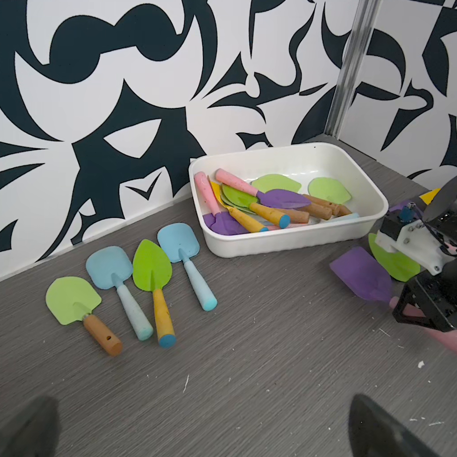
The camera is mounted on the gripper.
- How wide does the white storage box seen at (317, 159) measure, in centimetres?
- 35.4 cm
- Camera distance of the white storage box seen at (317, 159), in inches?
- 27.5 in
